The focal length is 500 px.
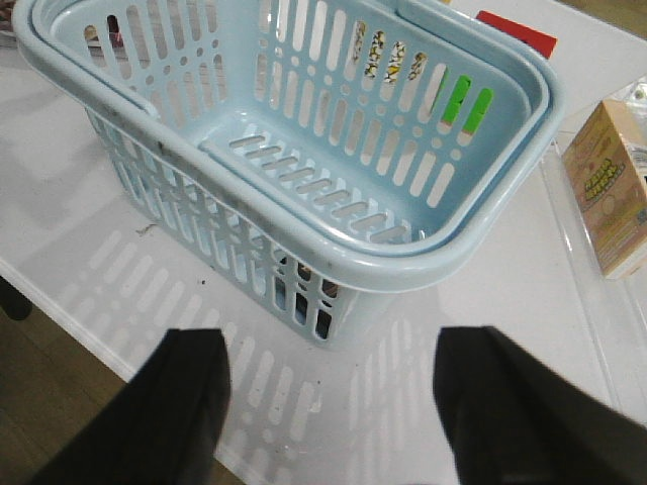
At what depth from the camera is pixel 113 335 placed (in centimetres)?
38.3

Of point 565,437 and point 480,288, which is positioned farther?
point 480,288

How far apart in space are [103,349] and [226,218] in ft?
0.497

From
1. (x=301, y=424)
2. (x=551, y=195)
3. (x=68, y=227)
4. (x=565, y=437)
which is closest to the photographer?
(x=565, y=437)

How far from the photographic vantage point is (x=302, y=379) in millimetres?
380

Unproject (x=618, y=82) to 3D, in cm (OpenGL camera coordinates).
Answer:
(39.1, 19.5, -65.9)

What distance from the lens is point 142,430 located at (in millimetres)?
80

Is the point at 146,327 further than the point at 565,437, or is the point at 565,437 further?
the point at 146,327

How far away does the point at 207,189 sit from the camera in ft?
0.840

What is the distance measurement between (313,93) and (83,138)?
232mm

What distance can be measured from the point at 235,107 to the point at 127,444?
477mm

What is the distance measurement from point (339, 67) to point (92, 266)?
266 mm

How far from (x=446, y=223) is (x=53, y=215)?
1.157 ft

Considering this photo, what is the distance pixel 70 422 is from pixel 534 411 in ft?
3.927

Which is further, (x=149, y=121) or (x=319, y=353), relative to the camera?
(x=319, y=353)

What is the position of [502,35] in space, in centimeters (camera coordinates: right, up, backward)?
(12.5, 13.4, -34.4)

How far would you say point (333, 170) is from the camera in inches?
19.53

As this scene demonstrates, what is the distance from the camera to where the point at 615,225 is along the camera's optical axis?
1.480 ft

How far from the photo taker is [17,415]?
1.061m

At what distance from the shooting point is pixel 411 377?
0.392 m

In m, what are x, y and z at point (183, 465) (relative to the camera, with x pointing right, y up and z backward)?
(-0.021, -0.036, -0.077)

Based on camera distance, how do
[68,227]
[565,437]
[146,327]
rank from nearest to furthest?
1. [565,437]
2. [146,327]
3. [68,227]

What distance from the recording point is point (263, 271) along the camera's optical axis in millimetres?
358
